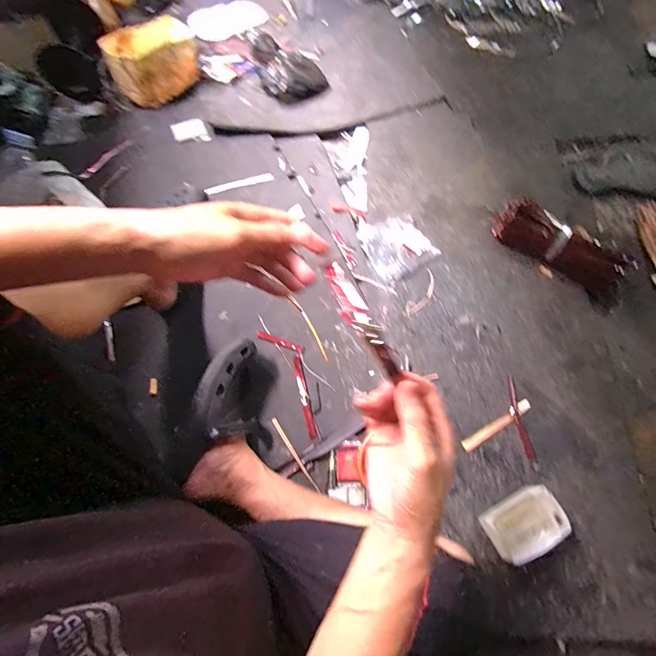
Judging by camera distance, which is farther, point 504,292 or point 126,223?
point 504,292

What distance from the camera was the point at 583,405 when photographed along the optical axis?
641 mm

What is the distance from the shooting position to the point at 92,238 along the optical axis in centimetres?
26.7

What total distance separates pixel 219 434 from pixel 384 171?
2.200ft

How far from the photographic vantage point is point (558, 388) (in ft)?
2.137

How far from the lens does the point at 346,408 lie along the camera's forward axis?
0.650 meters

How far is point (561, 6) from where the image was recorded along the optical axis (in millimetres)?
1111

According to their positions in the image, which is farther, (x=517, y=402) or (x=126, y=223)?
(x=517, y=402)

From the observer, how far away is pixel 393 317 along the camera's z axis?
2.299 ft

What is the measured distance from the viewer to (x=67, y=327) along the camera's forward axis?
1.479 feet

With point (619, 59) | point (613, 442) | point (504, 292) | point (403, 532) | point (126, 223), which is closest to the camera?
point (126, 223)

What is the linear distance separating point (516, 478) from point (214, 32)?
142.6 cm

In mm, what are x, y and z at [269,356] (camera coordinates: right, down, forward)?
(-107, 53, 683)

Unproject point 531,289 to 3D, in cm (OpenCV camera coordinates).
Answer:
(39.8, -7.5, 73.1)

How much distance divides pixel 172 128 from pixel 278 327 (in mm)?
551

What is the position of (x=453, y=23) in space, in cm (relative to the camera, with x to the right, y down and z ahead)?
(36.6, -88.6, 108.8)

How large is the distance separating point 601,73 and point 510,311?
0.851m

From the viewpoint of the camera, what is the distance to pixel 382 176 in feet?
2.813

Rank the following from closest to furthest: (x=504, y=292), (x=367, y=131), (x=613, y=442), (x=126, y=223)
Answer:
1. (x=126, y=223)
2. (x=613, y=442)
3. (x=504, y=292)
4. (x=367, y=131)

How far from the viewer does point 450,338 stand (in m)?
0.689

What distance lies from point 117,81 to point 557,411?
113.2cm

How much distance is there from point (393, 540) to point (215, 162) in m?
0.835

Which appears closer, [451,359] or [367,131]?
[451,359]
